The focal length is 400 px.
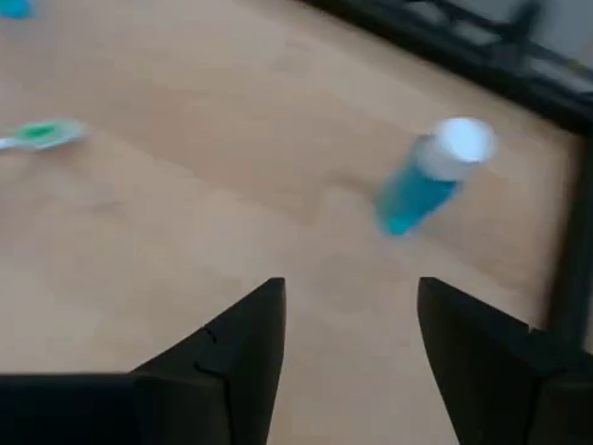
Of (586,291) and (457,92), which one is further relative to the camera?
(457,92)

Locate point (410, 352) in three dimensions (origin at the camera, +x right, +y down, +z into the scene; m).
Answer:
(0.067, 0.077, 0.232)

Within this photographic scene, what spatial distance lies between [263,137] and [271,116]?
0.02 m

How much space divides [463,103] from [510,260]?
0.12 meters

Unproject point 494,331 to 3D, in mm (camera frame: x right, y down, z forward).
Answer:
(36, 20, 71)

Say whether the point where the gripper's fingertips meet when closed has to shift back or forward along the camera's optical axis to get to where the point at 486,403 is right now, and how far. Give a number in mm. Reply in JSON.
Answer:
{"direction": "back", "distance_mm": 37}

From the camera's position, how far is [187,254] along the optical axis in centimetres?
23.5

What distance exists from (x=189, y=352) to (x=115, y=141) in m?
0.22

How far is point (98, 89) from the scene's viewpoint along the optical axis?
0.26m

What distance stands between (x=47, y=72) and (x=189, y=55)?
0.09 m

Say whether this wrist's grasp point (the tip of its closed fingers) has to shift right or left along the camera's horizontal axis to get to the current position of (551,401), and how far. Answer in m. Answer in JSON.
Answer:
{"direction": "right", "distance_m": 0.021}

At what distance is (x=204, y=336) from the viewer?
0.07 metres

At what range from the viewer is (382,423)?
0.713ft

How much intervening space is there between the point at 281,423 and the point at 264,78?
21.8 cm

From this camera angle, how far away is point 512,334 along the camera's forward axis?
0.229 feet

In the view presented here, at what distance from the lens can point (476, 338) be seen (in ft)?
0.24

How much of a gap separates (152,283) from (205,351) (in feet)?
0.58

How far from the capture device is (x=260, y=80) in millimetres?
280

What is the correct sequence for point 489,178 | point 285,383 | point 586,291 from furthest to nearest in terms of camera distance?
point 489,178 > point 586,291 > point 285,383

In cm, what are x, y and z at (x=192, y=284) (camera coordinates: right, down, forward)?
(-5.9, 3.5, 22.9)

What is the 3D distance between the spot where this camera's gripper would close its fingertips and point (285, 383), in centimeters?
13.1

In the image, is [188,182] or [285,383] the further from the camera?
[188,182]

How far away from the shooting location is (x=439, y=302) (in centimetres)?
9.0

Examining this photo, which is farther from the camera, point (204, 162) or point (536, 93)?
point (536, 93)

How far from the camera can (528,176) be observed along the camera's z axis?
0.28 metres

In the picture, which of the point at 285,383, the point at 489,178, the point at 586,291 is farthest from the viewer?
the point at 489,178

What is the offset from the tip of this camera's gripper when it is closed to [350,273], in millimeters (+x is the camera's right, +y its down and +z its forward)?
(18, 12, 134)
